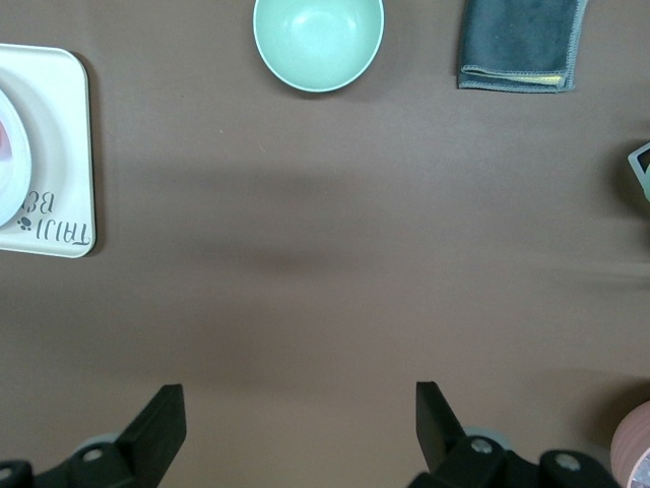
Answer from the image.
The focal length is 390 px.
**Question:** What's the camera's distance to the point at (71,322), in centimeters? Round it. Don't use digits.
**Answer:** fifty-eight centimetres

**Question:** Which of the point at (143,473) and the point at (590,35) is the camera farther from?
**Answer:** the point at (590,35)

**Question:** Please tell me whether the point at (454,35) or the point at (83,150) is farther from the camera.
**Answer:** the point at (83,150)

**Question:** Compute the depth of the point at (466,197) in camera coordinates. Answer in centimeters. Round it. Don't use digits.
**Answer:** forty-seven centimetres

**Question:** Estimate the camera's range to the point at (275,165). Answer in centimeters. Round it. Don't use digits.
**Answer:** forty-nine centimetres

